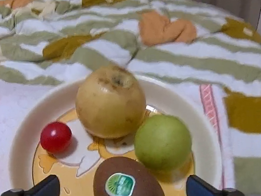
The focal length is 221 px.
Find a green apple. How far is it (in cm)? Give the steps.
Location: (163, 143)
Edge pixels: (141, 125), (186, 161)
Size in the image = √((186 − 141)² + (161 − 125)²) = 58 px
True size ≈ 5.0 cm
Distance from the camera = focal length × true size / size in the image = 221 × 5.0 / 58 = 19.1 cm
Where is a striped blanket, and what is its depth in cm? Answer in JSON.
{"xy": [177, 56], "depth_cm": 65.6}
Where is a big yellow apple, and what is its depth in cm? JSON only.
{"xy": [110, 101], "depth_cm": 19.4}
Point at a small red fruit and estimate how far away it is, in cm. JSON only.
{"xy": [56, 137], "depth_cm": 20.6}
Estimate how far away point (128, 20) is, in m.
0.697
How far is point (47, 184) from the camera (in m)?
0.114
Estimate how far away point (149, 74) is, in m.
0.605
